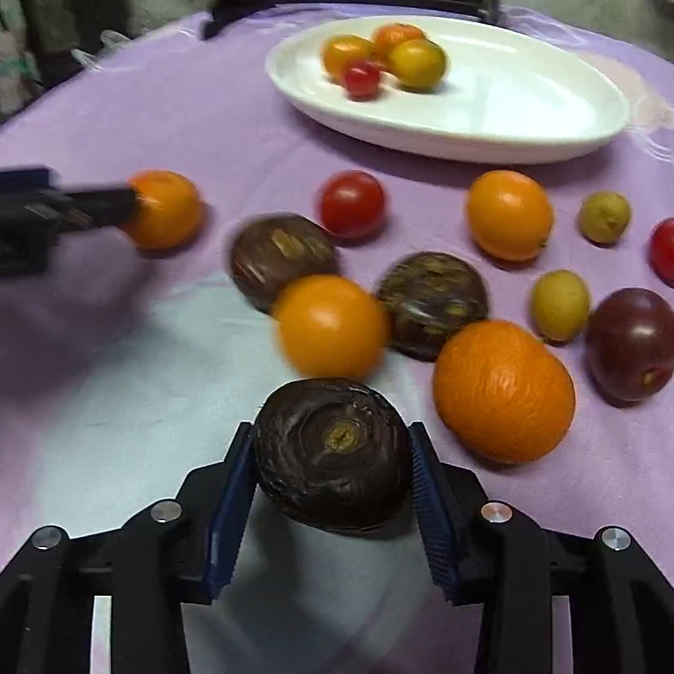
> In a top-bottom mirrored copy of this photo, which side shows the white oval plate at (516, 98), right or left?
right
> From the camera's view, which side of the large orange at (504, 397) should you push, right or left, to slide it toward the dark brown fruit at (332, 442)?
right
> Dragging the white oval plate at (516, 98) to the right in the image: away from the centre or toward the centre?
away from the centre
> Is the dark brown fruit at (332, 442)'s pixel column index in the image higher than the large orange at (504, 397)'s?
no
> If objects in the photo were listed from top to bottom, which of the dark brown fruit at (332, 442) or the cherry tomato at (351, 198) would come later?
the dark brown fruit
